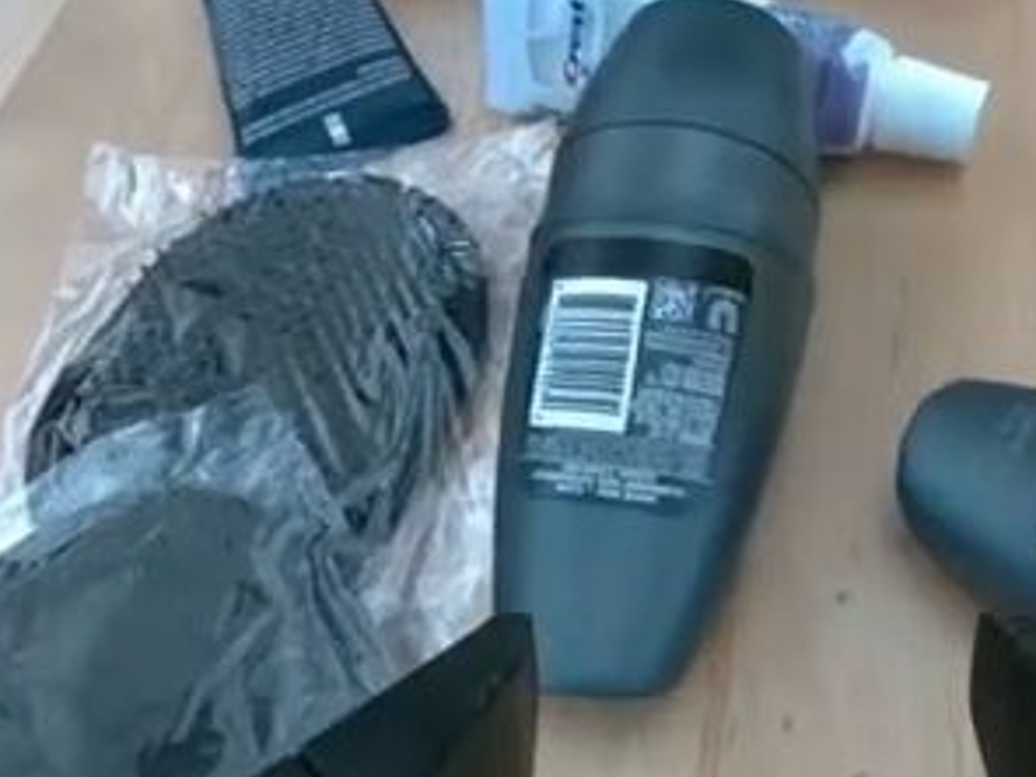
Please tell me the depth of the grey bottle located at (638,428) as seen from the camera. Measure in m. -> 0.161 m
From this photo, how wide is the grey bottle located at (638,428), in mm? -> 42 mm
